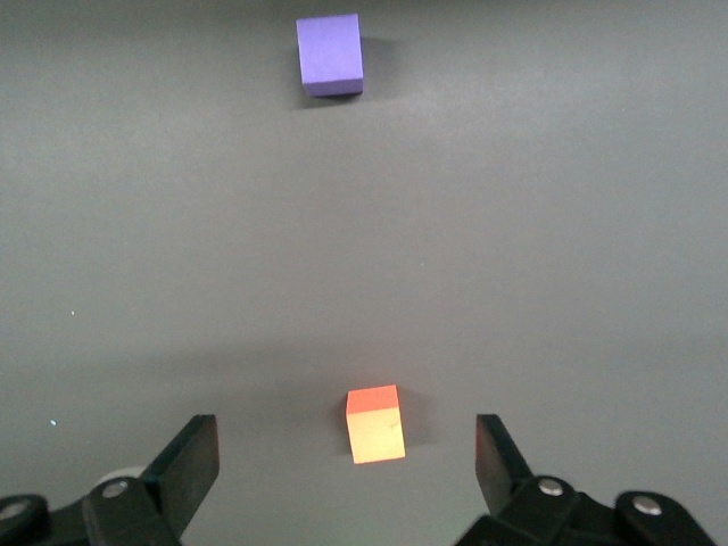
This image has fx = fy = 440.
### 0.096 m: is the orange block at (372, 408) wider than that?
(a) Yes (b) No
(b)

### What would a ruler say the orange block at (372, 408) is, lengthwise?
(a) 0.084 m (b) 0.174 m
(a)

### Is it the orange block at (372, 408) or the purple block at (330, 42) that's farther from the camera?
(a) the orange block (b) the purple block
(a)

